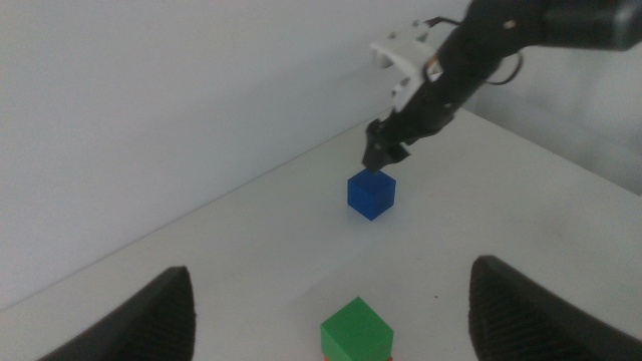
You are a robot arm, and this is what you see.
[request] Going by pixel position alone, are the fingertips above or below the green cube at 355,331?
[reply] The fingertips appear above the green cube at 355,331 in the picture.
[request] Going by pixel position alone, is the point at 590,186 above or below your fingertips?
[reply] In the picture, the point at 590,186 is above the fingertips.
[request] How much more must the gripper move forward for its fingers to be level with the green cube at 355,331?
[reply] 24.9 centimetres from the fingertips.
